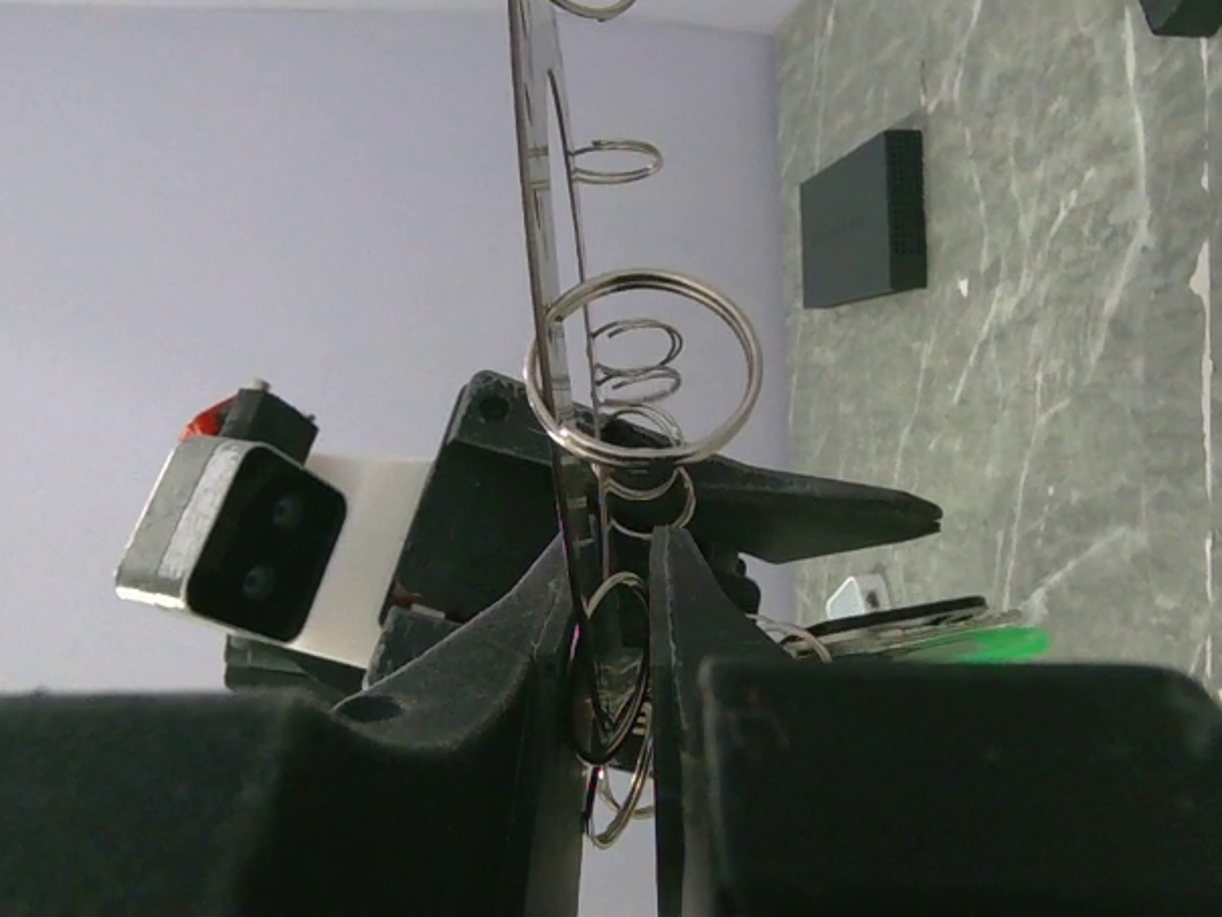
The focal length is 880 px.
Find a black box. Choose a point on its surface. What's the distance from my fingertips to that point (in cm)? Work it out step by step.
Where the fingertips would meet: pixel (631, 537), depth ≈ 14.9 cm
Black box: pixel (860, 199), depth ≈ 58.5 cm
Forward = object depth - fingertip depth = 58.5 - 14.9 = 43.6 cm
Right of the fingertips ≈ 13.6 cm
Down from the fingertips ≈ -17.0 cm
Straight-line distance = √(forward² + right² + down²) = √(43.6² + 13.6² + (-17.0)²) = 48.7 cm
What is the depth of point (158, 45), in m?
0.733
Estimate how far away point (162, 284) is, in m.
0.740
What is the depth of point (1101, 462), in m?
0.403
